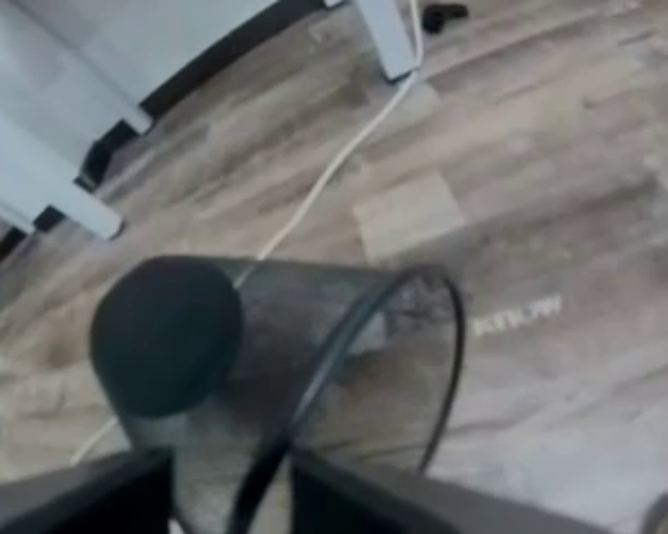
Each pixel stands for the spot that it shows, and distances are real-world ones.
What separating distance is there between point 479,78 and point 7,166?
2.991ft

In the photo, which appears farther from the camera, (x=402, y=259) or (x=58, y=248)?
(x=58, y=248)

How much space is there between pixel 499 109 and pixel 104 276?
2.697ft

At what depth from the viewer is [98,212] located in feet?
2.180

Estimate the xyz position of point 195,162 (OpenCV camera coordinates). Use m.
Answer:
(-0.313, -0.254, 0.710)

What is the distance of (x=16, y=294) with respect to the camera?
92.7 centimetres

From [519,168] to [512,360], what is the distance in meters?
0.220

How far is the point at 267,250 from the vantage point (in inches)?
18.35

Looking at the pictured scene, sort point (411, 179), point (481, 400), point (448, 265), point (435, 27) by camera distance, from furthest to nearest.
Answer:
point (435, 27) > point (411, 179) > point (448, 265) > point (481, 400)

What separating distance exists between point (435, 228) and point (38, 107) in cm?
131.3

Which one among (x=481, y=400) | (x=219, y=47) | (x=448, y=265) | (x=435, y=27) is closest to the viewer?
(x=481, y=400)

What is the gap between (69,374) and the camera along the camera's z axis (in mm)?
519

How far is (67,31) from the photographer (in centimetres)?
67.9

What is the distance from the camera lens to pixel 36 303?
2.574ft

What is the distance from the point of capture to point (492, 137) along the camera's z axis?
417mm

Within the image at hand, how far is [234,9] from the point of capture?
816 millimetres

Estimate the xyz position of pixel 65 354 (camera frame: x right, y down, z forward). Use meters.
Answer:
(-0.600, 0.197, 0.563)

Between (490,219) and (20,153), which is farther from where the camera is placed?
(20,153)

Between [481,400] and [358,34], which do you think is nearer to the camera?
[481,400]

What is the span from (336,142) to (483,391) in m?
0.413

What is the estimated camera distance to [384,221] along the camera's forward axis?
0.417 m

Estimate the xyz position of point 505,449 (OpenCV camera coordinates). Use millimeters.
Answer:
(151, 144, 254)

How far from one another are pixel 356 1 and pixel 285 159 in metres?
0.272
